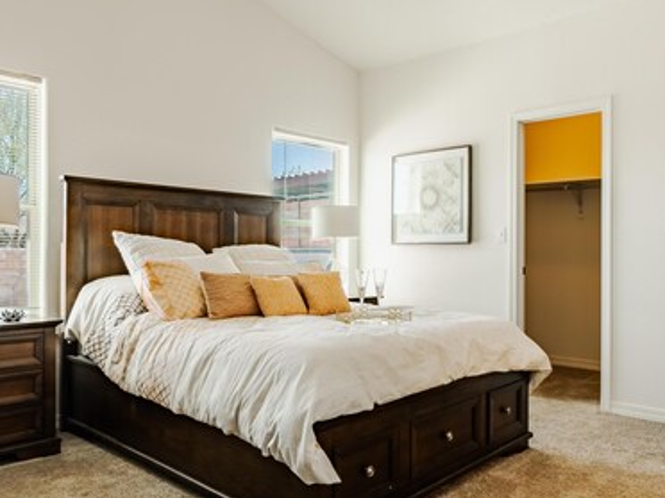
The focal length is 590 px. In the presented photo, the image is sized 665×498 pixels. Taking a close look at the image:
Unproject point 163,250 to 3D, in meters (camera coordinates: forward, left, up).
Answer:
(3.64, 1.03, -0.01)

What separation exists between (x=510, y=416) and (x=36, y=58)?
136 inches

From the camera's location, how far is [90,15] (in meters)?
3.86

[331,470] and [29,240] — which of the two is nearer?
[331,470]

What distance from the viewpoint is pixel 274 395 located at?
209 centimetres

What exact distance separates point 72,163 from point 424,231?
2.79 meters

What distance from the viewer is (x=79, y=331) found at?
3452mm

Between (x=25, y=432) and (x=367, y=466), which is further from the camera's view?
(x=25, y=432)

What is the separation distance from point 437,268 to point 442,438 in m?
2.54

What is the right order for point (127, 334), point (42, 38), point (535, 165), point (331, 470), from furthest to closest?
1. point (535, 165)
2. point (42, 38)
3. point (127, 334)
4. point (331, 470)

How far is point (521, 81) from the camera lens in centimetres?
449

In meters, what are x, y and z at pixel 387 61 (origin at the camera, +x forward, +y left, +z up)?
(5.38, -0.50, 1.72)

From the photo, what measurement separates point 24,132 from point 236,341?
2.21m

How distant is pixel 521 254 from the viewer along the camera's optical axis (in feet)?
15.1

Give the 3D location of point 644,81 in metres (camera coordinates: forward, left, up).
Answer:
(3.86, -2.09, 1.12)

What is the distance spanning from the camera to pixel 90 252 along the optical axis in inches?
147

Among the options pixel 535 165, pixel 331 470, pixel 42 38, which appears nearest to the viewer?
pixel 331 470

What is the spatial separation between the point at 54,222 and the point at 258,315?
4.90 ft

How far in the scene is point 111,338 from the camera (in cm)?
311

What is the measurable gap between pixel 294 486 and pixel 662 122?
332 cm

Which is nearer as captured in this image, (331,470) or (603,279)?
(331,470)

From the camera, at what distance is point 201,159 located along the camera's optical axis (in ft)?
14.6

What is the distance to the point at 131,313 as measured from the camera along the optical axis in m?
3.14
